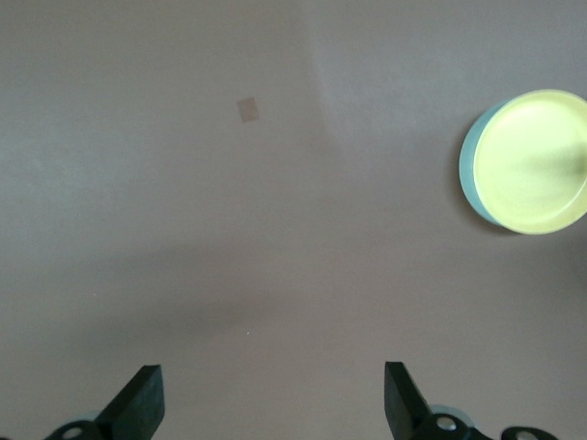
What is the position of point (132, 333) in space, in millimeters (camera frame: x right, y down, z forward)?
(-235, 166, 544)

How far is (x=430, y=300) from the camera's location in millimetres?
542

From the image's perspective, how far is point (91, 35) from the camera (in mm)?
489

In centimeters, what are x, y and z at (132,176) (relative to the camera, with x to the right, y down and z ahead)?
(-21.9, -6.0, 51.4)

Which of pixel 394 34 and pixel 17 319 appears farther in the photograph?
pixel 17 319

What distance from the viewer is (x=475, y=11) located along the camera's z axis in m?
0.49

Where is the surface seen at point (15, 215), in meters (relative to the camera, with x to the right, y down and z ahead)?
(-0.384, -0.006, 0.520)

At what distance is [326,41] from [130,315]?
18.39 inches

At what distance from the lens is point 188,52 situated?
0.49 meters

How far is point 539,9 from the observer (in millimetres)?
490

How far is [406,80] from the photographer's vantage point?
19.70 inches

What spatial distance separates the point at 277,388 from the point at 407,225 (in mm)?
311

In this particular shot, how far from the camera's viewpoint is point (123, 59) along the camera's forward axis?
49.4cm

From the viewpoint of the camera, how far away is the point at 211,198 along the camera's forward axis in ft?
1.70

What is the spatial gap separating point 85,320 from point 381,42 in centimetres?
56.7

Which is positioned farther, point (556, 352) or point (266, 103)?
point (556, 352)

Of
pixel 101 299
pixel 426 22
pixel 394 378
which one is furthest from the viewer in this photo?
pixel 101 299

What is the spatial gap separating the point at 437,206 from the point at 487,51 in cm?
21.4

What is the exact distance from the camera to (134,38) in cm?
49.0

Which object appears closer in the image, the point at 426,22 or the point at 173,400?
the point at 426,22

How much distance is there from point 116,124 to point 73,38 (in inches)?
4.67

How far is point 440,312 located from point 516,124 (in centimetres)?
28.0

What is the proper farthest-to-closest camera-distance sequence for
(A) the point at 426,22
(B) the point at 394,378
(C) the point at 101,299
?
(C) the point at 101,299
(A) the point at 426,22
(B) the point at 394,378
